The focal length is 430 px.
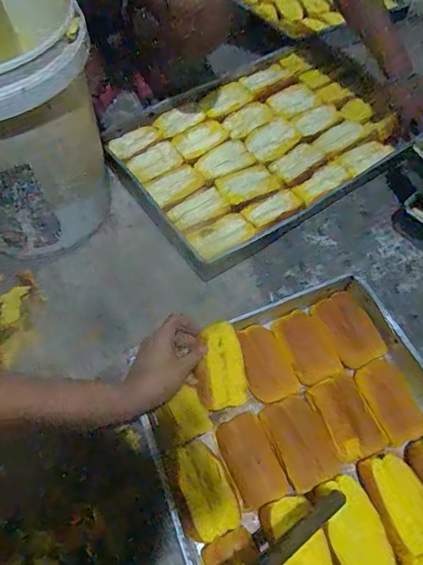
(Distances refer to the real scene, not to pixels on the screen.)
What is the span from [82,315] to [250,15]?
0.86 meters

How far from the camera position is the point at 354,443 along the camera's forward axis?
1.945 feet

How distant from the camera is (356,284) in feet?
2.21

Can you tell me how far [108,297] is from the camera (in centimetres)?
73.7

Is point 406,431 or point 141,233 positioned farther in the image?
point 141,233

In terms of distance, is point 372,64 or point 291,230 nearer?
point 291,230

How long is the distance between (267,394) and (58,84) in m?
0.49

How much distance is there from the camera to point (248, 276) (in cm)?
74.6

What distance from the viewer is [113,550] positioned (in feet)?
1.77

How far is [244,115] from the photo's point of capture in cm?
89.1

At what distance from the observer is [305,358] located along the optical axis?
656 mm

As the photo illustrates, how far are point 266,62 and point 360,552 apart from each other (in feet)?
3.01

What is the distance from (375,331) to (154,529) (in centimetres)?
41.6

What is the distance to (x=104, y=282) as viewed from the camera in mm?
749

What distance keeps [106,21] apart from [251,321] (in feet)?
1.92

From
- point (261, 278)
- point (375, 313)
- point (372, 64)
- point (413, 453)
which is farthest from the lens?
point (372, 64)

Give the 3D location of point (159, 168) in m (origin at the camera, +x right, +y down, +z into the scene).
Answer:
(-0.100, -0.218, 0.822)

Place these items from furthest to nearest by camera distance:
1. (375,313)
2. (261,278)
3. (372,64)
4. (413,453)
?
(372,64) → (261,278) → (375,313) → (413,453)

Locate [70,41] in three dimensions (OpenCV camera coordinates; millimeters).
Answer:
(-176, -300, 537)

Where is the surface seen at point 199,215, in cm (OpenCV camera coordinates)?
(-2.2, -11.8, 76.6)

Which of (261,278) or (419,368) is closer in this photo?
(419,368)

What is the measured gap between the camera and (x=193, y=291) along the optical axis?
730mm

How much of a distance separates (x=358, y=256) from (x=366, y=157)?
199mm
